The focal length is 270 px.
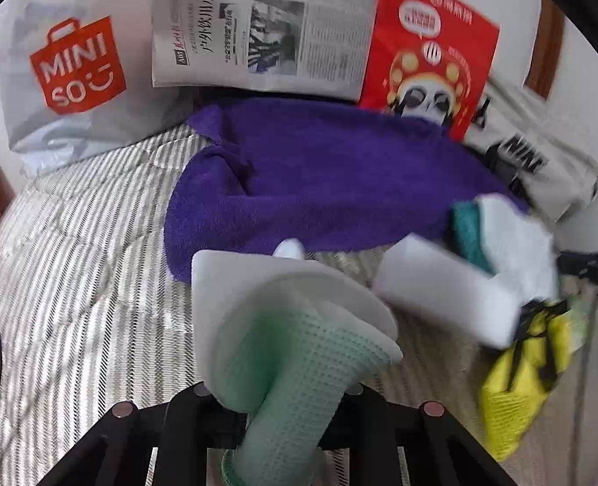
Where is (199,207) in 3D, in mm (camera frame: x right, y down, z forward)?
(-54, -20, 139)

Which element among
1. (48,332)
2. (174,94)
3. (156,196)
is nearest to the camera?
(48,332)

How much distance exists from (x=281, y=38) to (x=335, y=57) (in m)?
0.072

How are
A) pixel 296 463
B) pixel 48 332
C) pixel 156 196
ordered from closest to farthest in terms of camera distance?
pixel 296 463
pixel 48 332
pixel 156 196

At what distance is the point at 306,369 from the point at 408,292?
72 mm

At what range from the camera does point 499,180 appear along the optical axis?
359 millimetres

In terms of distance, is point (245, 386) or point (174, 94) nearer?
point (245, 386)

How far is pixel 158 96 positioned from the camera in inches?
9.28

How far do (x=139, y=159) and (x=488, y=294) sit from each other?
12.15 inches

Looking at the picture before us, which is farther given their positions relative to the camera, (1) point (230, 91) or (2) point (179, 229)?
(1) point (230, 91)

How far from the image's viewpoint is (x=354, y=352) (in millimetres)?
63

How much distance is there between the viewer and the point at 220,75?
23.6 cm

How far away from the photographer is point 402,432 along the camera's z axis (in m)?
0.062

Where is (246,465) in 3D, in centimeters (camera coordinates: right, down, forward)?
(-1.5, 6.7, 6.0)

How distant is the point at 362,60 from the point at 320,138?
0.439ft

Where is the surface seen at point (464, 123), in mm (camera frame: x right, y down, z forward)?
(296, -217, 378)

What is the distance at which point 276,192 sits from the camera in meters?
0.210

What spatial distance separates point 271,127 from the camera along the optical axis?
28.7 centimetres

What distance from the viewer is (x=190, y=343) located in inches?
4.84

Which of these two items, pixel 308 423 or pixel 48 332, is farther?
pixel 48 332

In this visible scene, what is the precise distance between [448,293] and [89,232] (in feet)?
0.779

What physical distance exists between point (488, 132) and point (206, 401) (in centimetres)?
52.9

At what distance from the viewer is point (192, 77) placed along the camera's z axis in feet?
0.685
